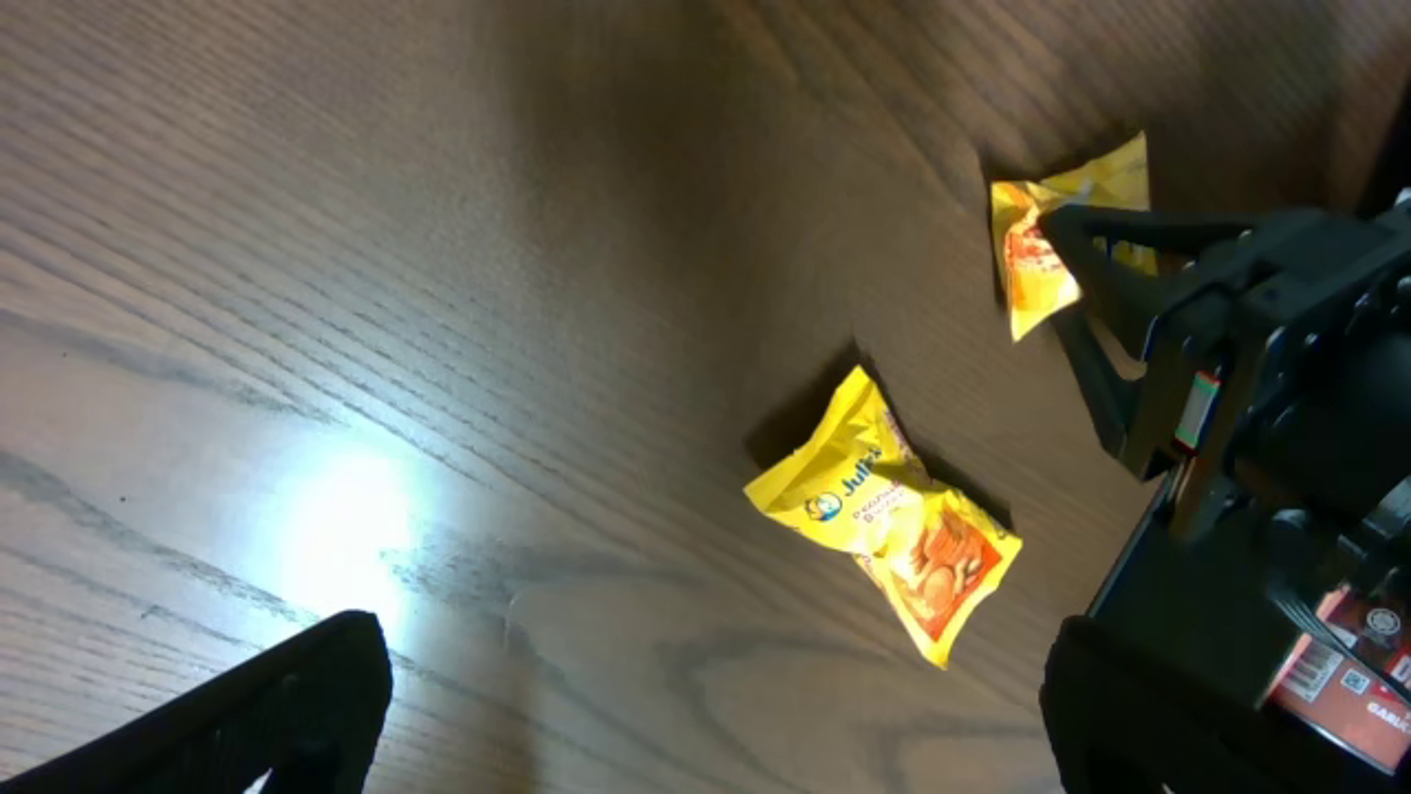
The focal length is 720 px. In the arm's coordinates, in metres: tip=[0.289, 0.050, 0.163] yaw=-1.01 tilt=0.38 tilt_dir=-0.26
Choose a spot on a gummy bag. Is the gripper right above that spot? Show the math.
Gummy bag: at (849, 492)
Going straight down, the gripper lands at: (573, 398)
Error right in the picture ≈ 0.098 m
Error up in the picture ≈ -0.034 m
Picture right, in the arm's axes = (cos(yaw), sin(yaw)) = (cos(-1.01), sin(-1.01)) = (0.532, -0.847)
Picture up, in the arm's axes = (-sin(yaw), cos(yaw)) = (0.847, 0.532)
Move = error right * picture right + error up * picture up = 0.098 * (0.532, -0.847) + (-0.034) * (0.847, 0.532) = (0.023, -0.101) m
New position = tip + move = (0.289, 0.050) + (0.023, -0.101) = (0.312, -0.051) m
Distance to move = sqrt(0.023^2 + (-0.101)^2) = 0.104 m
Lined up (within 0.02 m)? 0.104 >= 0.02, so no
